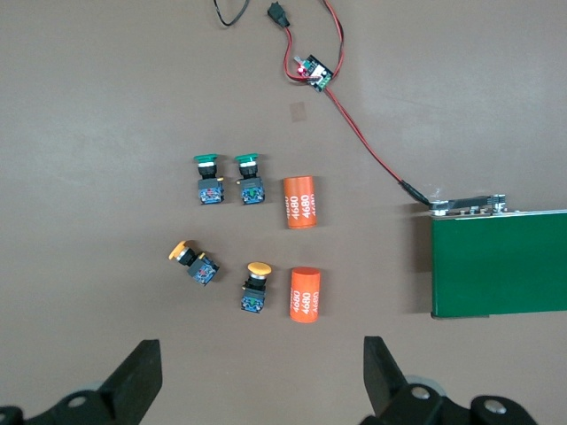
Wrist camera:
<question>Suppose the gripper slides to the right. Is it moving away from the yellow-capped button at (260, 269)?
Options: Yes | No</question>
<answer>Yes</answer>
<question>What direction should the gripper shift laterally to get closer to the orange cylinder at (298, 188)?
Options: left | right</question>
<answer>right</answer>
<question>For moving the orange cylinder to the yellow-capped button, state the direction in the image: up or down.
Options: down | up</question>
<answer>down</answer>
